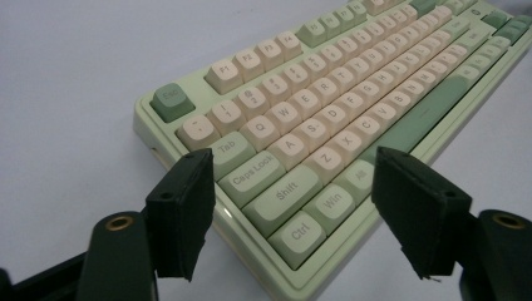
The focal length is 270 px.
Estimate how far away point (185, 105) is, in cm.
15.6
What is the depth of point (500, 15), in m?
0.274
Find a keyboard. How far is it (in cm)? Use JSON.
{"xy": [379, 74], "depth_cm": 19.4}
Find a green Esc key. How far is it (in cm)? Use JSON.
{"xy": [172, 105], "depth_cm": 15.1}
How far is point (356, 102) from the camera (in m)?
0.175
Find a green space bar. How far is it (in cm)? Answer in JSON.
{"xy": [407, 132], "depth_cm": 16.7}
